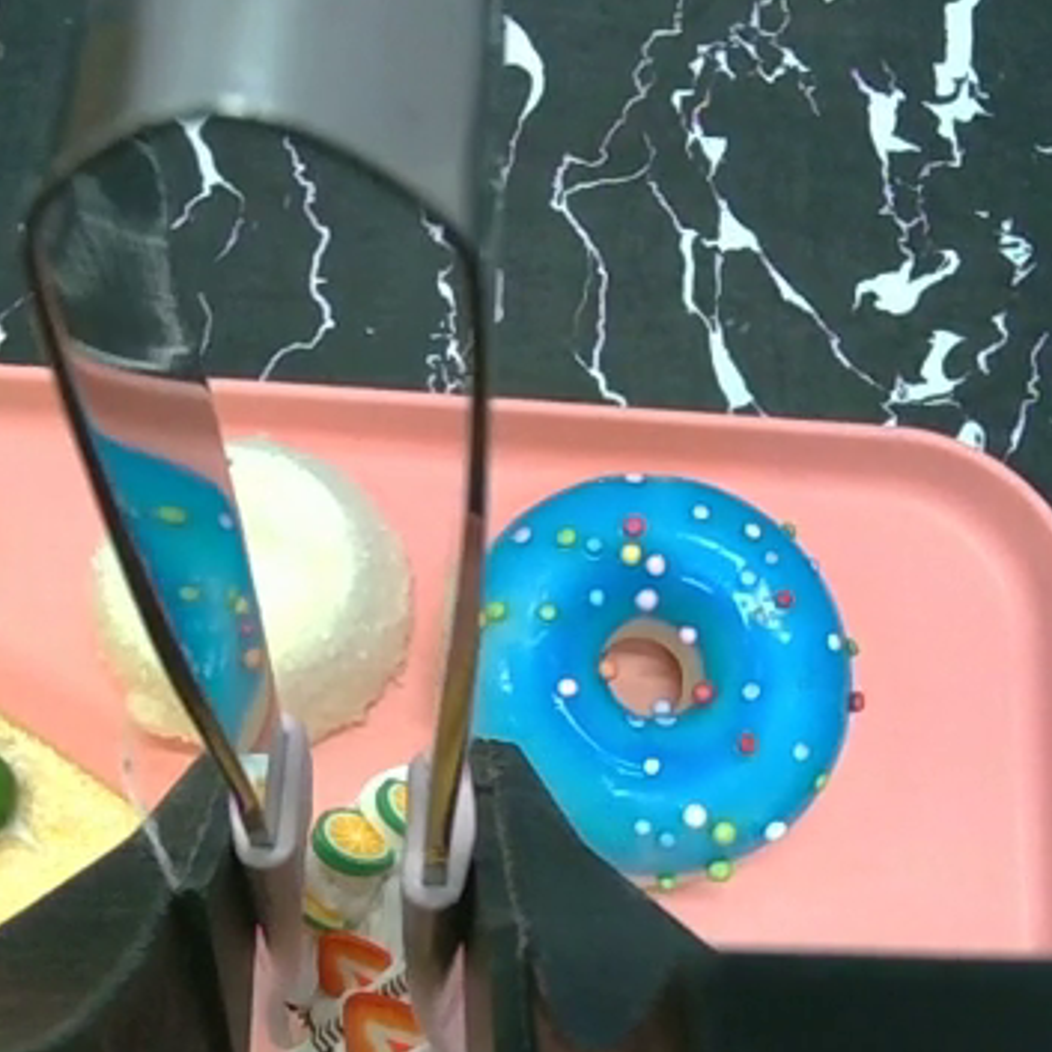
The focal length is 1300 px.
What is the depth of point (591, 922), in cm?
8.9
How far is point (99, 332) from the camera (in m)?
0.085
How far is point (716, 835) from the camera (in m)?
0.198
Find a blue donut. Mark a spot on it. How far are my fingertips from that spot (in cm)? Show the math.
Where the fingertips would meet: at (366, 768), depth ≈ 14.9 cm
Blue donut: at (639, 555), depth ≈ 20.7 cm
Forward = object depth − fingertip depth = 20.7 − 14.9 = 5.8 cm
Right of the fingertips ≈ 4.0 cm
Down from the fingertips ≈ -2.7 cm
Total distance = √(forward² + right² + down²) = √(5.8² + 4.0² + (-2.7)²) = 7.5 cm
